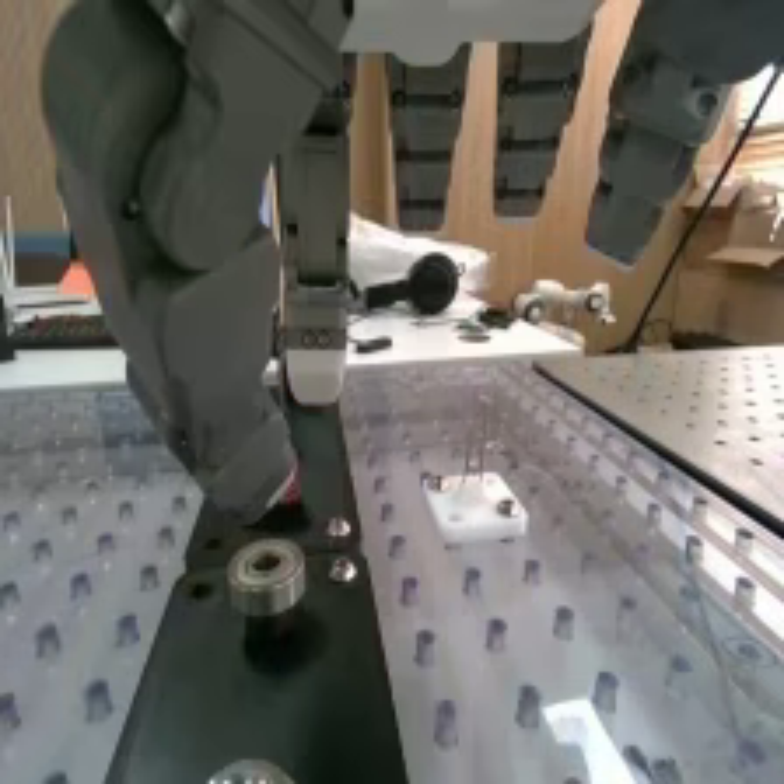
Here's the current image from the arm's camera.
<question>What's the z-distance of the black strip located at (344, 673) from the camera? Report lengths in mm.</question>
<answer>approx. 133 mm</answer>
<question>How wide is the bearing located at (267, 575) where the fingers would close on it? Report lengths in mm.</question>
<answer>approx. 22 mm</answer>
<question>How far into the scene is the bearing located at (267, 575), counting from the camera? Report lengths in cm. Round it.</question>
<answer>approx. 14 cm</answer>
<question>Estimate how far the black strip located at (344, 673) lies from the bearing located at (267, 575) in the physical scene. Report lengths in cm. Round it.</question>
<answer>approx. 3 cm</answer>
